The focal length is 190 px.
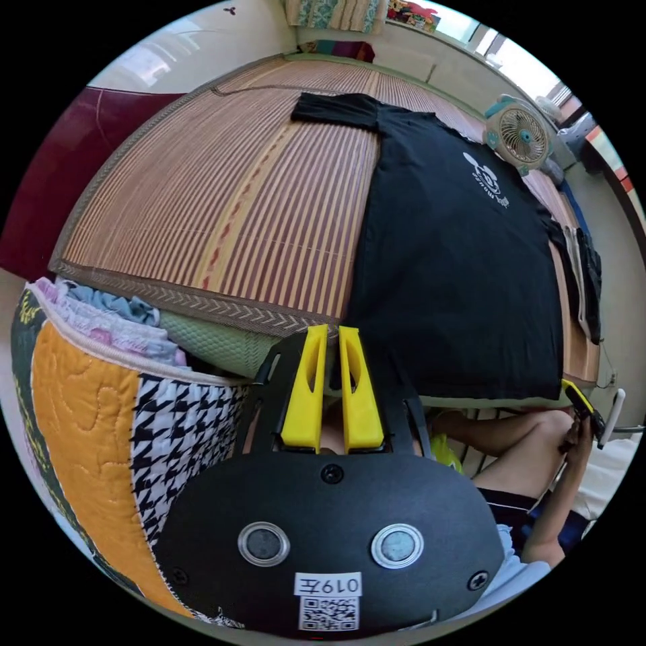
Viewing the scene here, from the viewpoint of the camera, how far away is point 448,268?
0.745 feet

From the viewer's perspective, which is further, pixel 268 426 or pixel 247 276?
pixel 247 276

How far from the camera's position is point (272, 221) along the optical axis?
21.3cm

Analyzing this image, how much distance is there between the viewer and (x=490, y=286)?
234 mm

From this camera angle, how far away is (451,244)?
0.763 feet

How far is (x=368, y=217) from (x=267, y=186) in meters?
0.150

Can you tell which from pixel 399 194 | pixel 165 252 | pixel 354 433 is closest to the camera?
pixel 354 433

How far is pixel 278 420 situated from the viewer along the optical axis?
6.7 centimetres

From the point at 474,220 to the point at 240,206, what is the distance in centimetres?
38.1

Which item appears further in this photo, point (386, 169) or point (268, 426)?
point (386, 169)

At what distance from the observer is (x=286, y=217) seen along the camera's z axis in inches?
8.51

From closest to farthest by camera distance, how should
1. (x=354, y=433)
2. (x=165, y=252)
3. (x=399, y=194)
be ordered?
(x=354, y=433) → (x=165, y=252) → (x=399, y=194)

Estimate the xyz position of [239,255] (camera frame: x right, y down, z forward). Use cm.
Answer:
(-10.4, -8.7, 20.2)

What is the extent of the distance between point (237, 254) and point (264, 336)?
105 millimetres

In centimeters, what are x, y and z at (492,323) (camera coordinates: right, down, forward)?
(25.6, -0.8, 22.5)

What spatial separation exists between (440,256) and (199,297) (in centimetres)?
31.8

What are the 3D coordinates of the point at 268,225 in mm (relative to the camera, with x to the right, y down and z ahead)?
(-72, -130, 211)

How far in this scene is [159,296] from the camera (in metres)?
0.179

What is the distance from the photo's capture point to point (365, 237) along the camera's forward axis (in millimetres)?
225

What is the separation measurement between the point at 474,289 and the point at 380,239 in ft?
0.532

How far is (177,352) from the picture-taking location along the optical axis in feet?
0.641

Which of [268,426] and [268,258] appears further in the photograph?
[268,258]

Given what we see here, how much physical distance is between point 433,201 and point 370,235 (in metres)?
0.144
